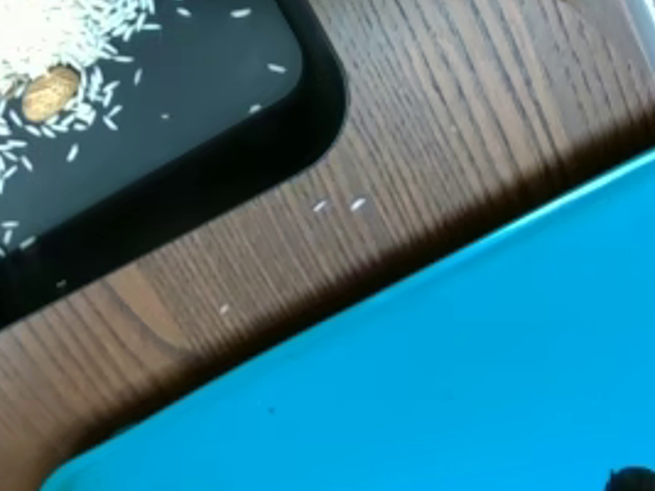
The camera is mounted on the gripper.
What is the distance between the camera and the spot at pixel (489, 254)?
Options: 30.9 centimetres | 54.8 centimetres
30.9 centimetres
What is the distance between the camera and the spot at pixel (94, 428)?
Options: 15.8 centimetres | 7.4 centimetres | 33.5 centimetres | 3.5 centimetres
33.5 centimetres
What is the distance between the camera and the spot at pixel (226, 374)?
Options: 15.3 centimetres | 31.2 centimetres | 7.5 centimetres | 63.5 centimetres
31.2 centimetres
What is the distance between the camera and the spot at pixel (626, 477)?
Options: 6.8 centimetres | 9.7 centimetres
9.7 centimetres
What is the distance between the camera and the spot at pixel (523, 94)?
Options: 28.4 centimetres | 60.8 centimetres | 13.3 centimetres
28.4 centimetres
